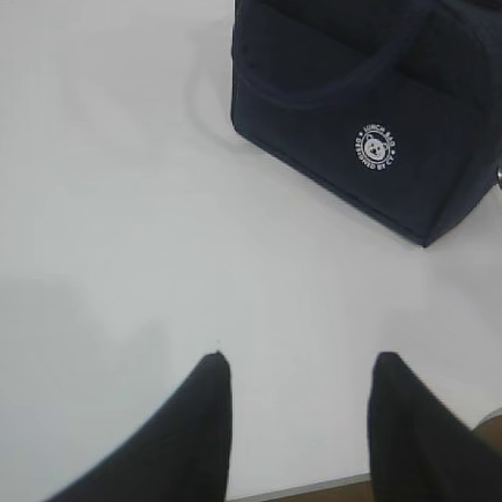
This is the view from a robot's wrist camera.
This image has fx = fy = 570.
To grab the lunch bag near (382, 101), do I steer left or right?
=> Right
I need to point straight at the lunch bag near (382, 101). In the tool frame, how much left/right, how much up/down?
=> 5.8 cm right, 2.8 cm up
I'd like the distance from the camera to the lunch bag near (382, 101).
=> 38.3 cm
